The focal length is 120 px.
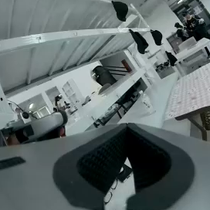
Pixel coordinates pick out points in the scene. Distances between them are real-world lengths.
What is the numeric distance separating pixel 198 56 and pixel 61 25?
2.613 m

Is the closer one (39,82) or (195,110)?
(195,110)

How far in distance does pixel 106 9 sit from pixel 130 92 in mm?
1569

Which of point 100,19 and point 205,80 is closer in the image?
point 205,80

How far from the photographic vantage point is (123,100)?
2.175 metres

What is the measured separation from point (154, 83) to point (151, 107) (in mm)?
1226

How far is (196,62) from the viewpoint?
1841 millimetres

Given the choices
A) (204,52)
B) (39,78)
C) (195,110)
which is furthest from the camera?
(204,52)

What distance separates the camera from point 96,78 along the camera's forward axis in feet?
7.653

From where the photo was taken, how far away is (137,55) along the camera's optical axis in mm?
1950

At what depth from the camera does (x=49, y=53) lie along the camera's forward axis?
705mm

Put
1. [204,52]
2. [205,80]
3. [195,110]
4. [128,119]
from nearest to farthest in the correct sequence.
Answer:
1. [195,110]
2. [205,80]
3. [128,119]
4. [204,52]

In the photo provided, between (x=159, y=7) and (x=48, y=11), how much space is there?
5202 millimetres

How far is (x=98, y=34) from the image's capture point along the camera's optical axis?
2.325ft

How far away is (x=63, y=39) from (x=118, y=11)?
84.9 centimetres

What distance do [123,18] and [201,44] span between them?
1.404 m

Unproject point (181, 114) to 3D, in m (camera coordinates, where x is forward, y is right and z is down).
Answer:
(0.662, 0.479, 0.087)

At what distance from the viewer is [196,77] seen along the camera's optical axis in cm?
87.8

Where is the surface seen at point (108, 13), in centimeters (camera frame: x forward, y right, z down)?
(123.2, -0.2, -118.9)

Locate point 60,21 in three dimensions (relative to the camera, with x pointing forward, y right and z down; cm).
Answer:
(97.8, -49.9, -80.8)

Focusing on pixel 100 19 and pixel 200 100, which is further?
pixel 100 19

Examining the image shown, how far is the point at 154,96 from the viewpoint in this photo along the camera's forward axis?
135.3 centimetres

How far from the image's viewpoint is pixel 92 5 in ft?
3.108
